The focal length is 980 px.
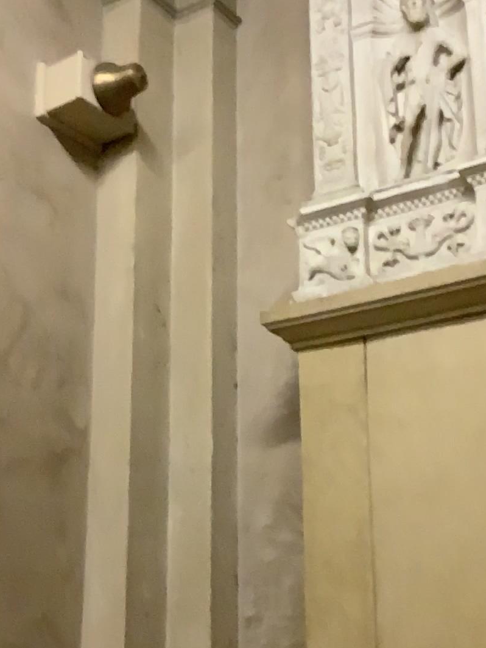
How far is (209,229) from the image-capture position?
135 inches

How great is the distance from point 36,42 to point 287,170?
95 centimetres

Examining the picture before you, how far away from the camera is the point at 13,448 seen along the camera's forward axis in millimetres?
2895

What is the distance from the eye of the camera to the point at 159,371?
10.6 ft

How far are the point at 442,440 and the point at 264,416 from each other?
0.79 m

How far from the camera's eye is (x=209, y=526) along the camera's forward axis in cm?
310

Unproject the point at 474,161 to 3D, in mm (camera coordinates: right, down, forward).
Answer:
(660, -463, 2832)

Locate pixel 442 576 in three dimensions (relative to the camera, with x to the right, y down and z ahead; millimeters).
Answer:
(520, 658, 2513)

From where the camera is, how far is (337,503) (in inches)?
107

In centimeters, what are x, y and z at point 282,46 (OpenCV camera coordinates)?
(15, -102, 369)

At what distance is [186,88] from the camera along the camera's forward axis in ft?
11.8

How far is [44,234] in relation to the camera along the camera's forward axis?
127 inches

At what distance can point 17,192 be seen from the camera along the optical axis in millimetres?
3149

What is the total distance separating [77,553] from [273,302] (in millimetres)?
992

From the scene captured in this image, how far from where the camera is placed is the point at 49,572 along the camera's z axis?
293cm
